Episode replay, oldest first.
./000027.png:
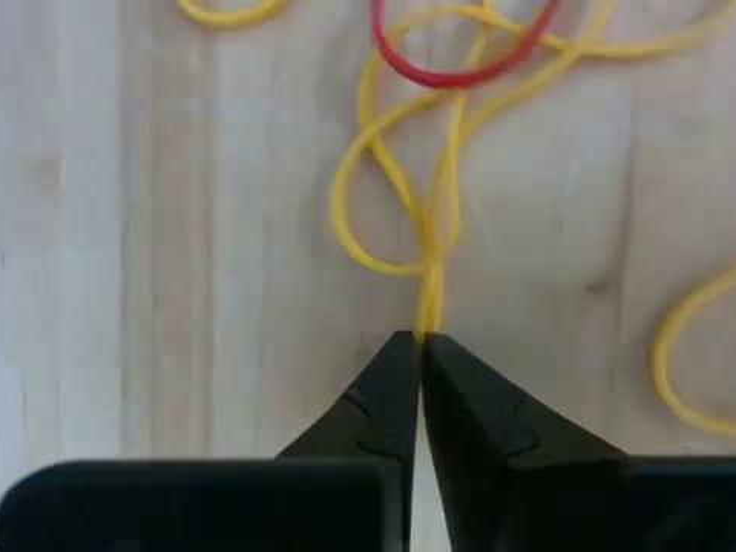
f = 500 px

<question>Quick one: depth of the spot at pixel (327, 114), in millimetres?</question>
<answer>95 mm</answer>
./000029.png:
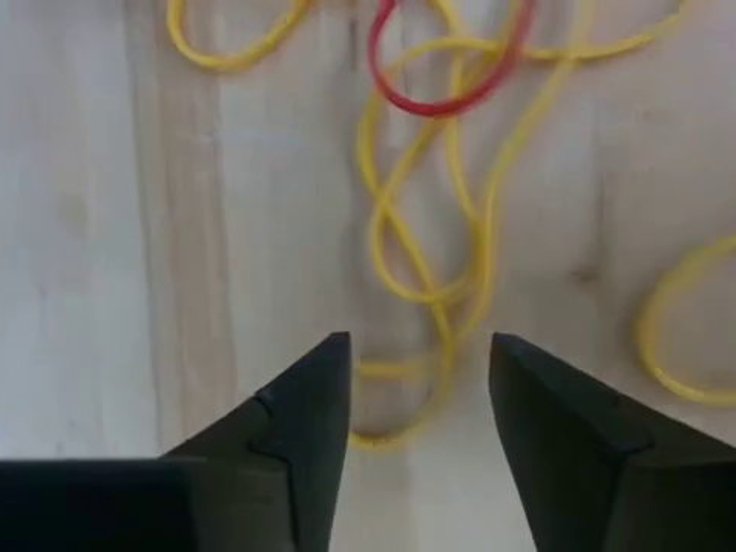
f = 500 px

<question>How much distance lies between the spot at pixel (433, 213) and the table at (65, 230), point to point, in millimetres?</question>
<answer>104 mm</answer>
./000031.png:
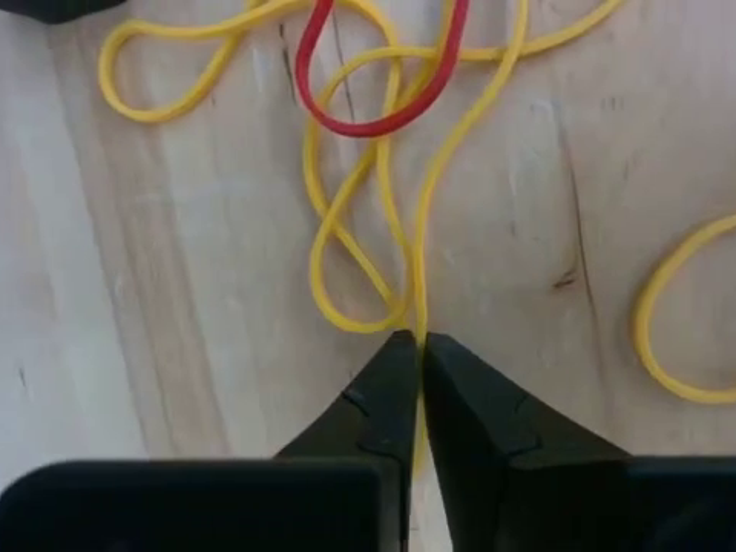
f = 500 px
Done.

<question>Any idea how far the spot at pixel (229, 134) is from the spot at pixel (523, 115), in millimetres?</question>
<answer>53 mm</answer>
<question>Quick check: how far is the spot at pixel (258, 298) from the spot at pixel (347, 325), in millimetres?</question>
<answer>19 mm</answer>
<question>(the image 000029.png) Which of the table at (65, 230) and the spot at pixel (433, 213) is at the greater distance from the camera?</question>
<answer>The table at (65, 230)</answer>
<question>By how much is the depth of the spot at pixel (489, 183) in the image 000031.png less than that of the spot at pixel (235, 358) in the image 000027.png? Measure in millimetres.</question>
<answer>21 mm</answer>
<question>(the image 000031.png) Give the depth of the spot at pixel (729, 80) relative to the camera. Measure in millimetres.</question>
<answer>70 mm</answer>
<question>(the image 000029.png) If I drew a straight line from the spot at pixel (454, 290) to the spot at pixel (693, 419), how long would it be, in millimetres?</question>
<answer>55 mm</answer>
